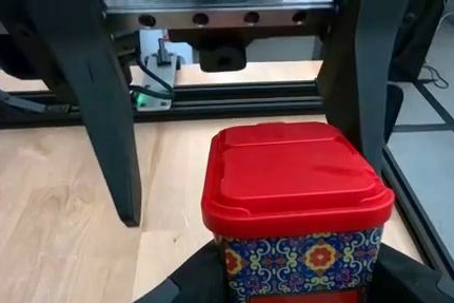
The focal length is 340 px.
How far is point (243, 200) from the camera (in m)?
0.08
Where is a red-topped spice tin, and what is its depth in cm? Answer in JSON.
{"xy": [297, 228], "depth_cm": 7.9}
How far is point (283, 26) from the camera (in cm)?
14.2
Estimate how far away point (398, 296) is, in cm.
7.4
